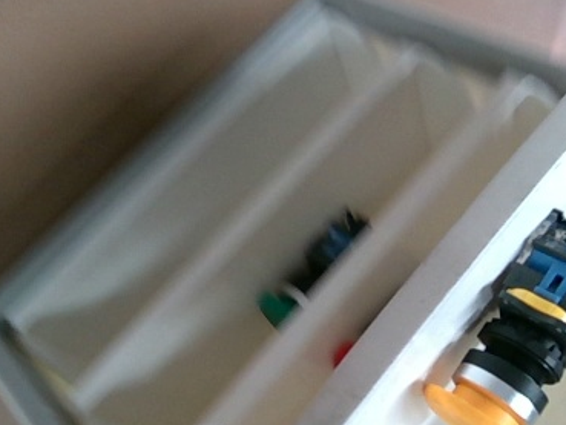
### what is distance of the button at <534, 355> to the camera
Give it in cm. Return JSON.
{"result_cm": 17.8}

